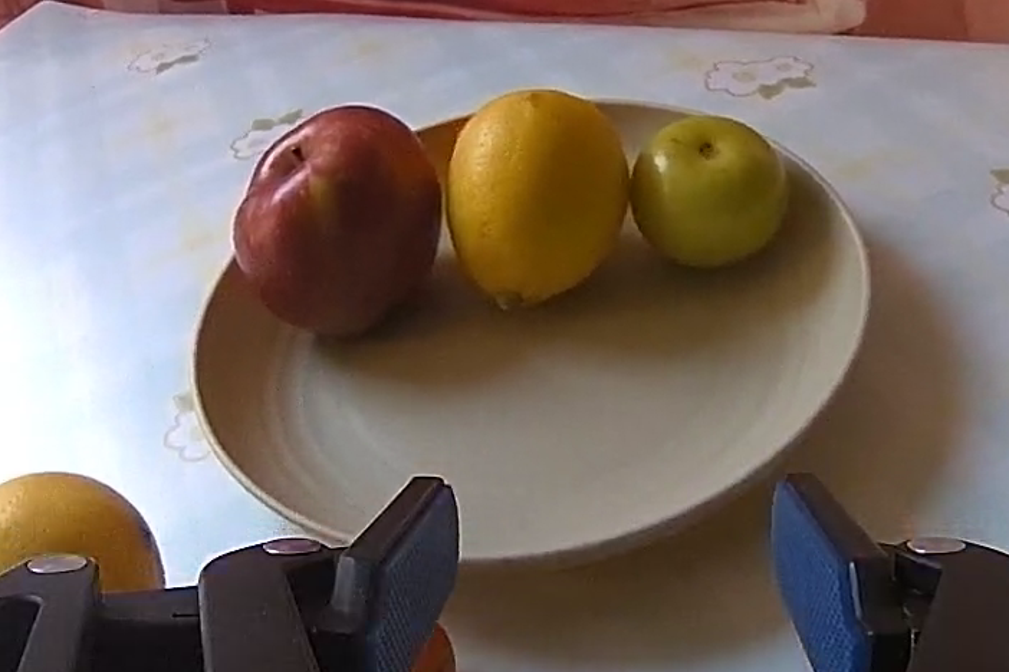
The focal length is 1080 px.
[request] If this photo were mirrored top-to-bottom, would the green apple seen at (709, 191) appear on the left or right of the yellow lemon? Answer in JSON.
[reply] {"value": "right"}
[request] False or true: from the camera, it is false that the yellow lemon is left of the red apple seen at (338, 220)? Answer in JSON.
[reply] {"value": "true"}
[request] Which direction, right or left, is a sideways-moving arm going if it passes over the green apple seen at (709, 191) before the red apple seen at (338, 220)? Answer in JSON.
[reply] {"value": "left"}
